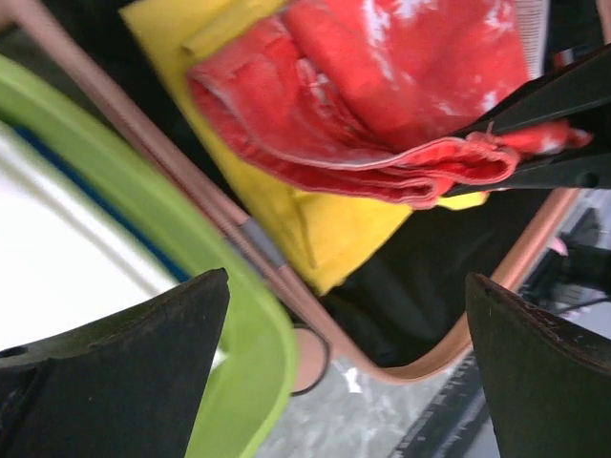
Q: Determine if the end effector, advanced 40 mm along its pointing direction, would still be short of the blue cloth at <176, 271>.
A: Yes.
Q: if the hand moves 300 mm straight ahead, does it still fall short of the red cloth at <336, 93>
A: No.
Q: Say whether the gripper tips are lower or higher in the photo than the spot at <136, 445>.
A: Higher.
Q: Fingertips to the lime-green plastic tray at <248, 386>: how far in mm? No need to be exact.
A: 179 mm.
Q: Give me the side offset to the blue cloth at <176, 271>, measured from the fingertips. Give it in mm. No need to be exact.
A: Left: 114 mm.
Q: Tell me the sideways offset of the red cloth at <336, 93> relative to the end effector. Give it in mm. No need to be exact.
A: Left: 10 mm.
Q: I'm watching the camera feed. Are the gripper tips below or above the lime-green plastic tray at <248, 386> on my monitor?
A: Above.
